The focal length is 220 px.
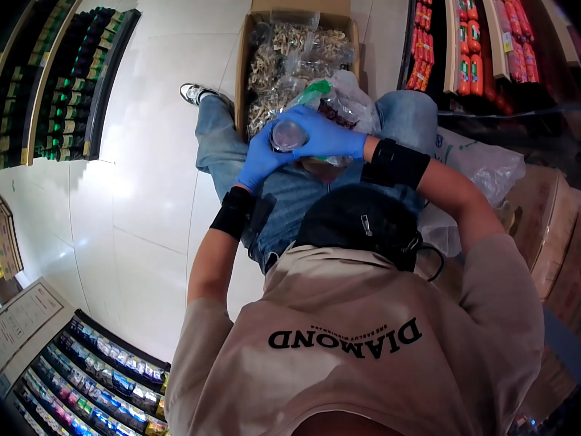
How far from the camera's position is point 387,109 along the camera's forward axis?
50.4 centimetres

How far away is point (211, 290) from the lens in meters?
0.372

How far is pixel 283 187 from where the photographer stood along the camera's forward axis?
506 mm

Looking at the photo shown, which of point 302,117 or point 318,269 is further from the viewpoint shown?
point 302,117

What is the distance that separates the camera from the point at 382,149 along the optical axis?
1.170ft

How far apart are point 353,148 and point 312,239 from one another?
18.0 cm

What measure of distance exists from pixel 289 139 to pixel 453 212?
0.376 meters

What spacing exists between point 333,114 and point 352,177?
0.209 metres

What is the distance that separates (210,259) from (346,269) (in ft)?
0.794

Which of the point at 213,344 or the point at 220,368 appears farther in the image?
the point at 213,344

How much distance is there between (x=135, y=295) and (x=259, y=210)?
4.603 ft

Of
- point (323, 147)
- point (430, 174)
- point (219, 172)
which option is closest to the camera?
point (430, 174)

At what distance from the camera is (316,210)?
0.419m

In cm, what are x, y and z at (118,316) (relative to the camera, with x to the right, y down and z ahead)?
(-145.9, 83.2, 133.8)

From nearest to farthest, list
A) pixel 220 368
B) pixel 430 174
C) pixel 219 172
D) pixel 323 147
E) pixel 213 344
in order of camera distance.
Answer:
pixel 220 368
pixel 213 344
pixel 430 174
pixel 323 147
pixel 219 172

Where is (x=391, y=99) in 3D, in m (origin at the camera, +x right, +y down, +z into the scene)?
(0.274, -0.320, 0.499)

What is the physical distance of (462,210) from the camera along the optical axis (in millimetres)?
285

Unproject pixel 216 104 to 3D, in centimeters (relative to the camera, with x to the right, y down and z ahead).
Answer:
(-28.6, -43.9, 74.7)

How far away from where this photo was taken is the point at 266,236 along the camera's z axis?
48.4 cm

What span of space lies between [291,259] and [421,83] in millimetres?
932

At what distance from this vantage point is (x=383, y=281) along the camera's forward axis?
12.60 inches

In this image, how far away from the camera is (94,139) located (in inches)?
36.18

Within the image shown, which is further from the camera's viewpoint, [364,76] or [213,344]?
[364,76]
